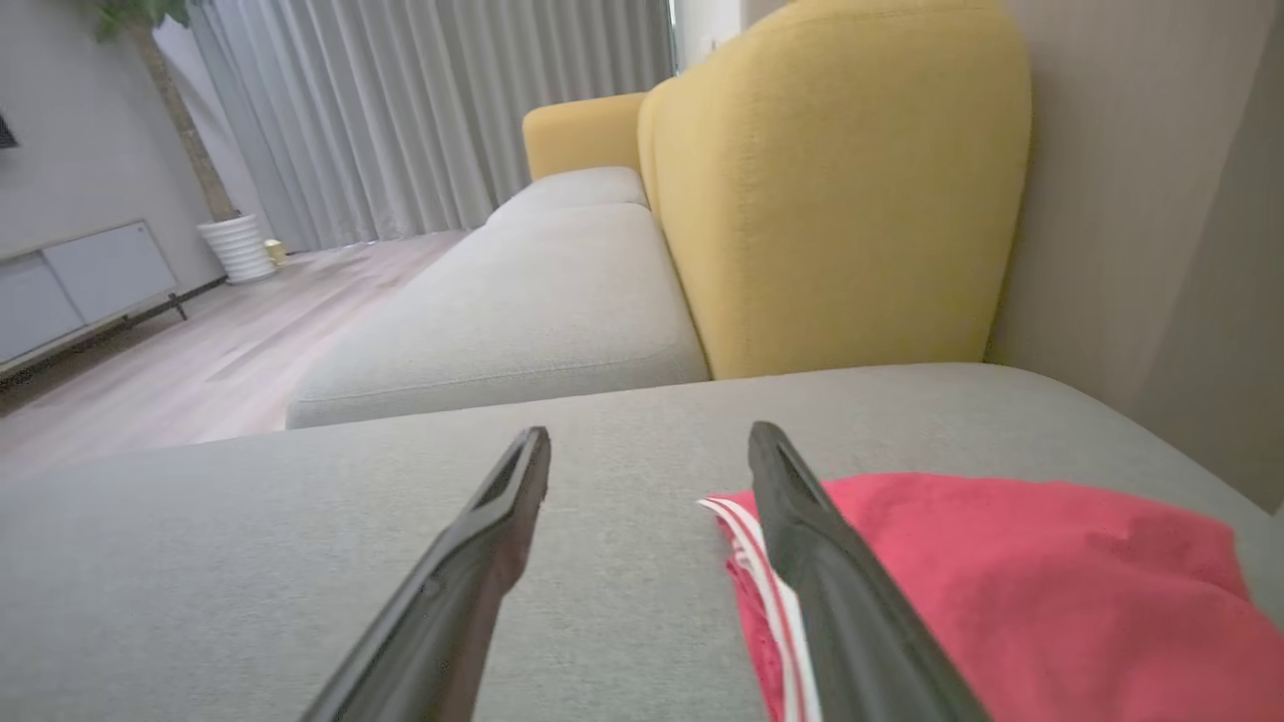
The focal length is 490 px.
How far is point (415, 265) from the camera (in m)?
2.759
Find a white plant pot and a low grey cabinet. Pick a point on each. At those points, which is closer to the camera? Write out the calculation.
White plant pot: at (240, 248), depth ≈ 291.3 cm
Low grey cabinet: at (91, 280), depth ≈ 194.8 cm
Comparison: 194.8 < 291.3
Closer: low grey cabinet
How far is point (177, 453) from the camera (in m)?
0.461
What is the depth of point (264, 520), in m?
0.337
